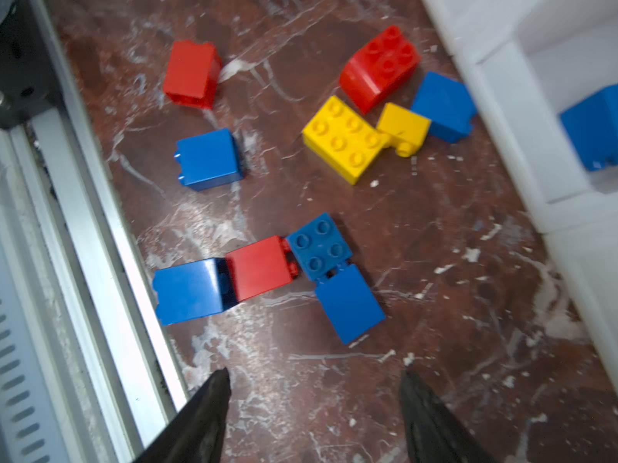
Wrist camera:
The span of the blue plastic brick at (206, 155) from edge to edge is 4.1 centimeters.
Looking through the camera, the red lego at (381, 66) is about 17.7 centimeters away.
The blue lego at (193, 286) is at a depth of 16.0 centimeters.
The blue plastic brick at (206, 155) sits 18.4 centimeters from the camera.
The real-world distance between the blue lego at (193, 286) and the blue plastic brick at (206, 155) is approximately 8.5 centimeters.
